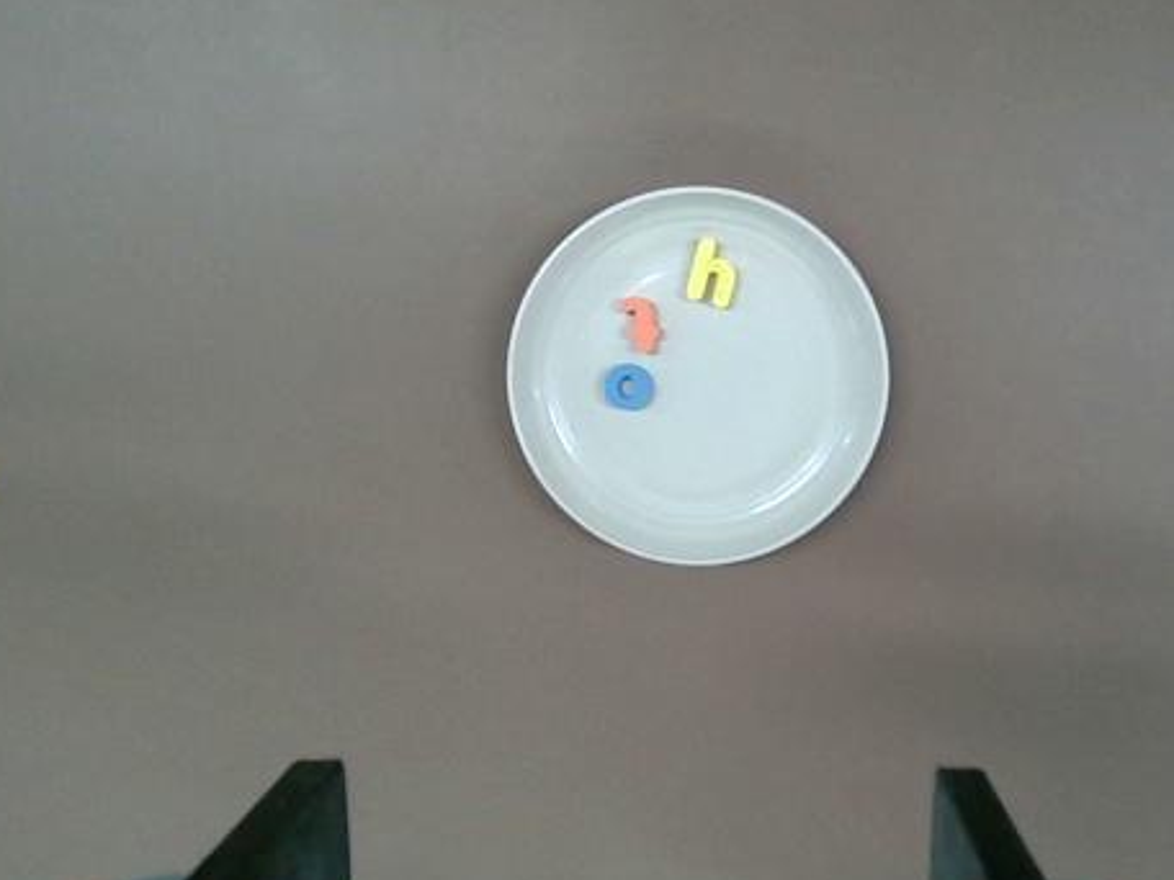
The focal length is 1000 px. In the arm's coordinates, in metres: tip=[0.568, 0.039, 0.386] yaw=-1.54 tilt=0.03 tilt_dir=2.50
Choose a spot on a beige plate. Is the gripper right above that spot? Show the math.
Beige plate: at (735, 461)
Spot straight below the gripper: (700, 438)
Error right in the image ≈ 0.019 m
Error up in the image ≈ -0.014 m
Image right, in the arm's axes = (cos(yaw), sin(yaw)) = (cos(-1.54), sin(-1.54)) = (0.031, -1.000)
Image up, in the arm's axes = (-sin(yaw), cos(yaw)) = (1.000, 0.031)
Move = error right × image right + error up × image up = 0.019 × (0.031, -1.000) + (-0.014) × (1.000, 0.031) = (-0.013, -0.019) m
Goal = tip + move = (0.568, 0.039) + (-0.013, -0.019) = (0.555, 0.020) m
Length of the move = √((-0.013)² + (-0.019)²) = 0.023 m
Lined up (within 0.02 m)? 0.023 ≥ 0.02, so no
